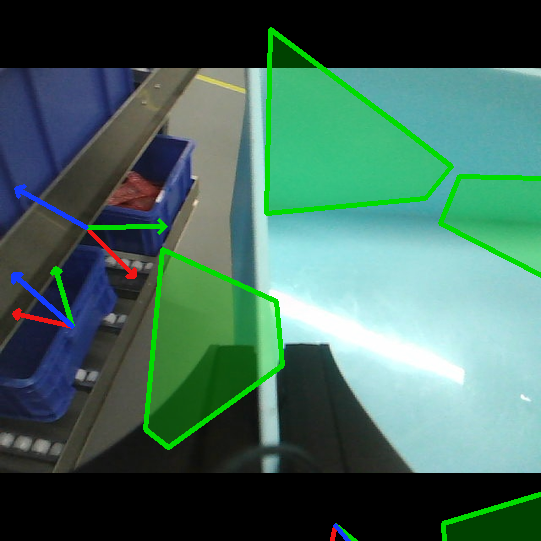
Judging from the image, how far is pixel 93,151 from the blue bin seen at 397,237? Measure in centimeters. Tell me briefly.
Roughly 44.6 cm.

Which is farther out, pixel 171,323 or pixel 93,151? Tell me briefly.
pixel 171,323

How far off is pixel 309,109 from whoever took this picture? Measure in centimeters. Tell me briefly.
Estimated at 23.6 cm.

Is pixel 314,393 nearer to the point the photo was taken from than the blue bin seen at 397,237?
yes

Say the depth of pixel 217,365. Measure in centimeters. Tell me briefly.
Roughly 9.9 cm from the viewpoint.

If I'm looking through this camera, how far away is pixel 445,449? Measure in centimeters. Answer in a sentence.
Its depth is about 21.4 cm.

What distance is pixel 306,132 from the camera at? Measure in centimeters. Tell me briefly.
Approximately 24.7 cm.

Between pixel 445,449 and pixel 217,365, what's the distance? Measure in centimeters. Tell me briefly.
Estimated: 17.3 cm.

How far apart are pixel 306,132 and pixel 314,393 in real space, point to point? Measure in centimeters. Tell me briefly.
About 18.9 cm apart.

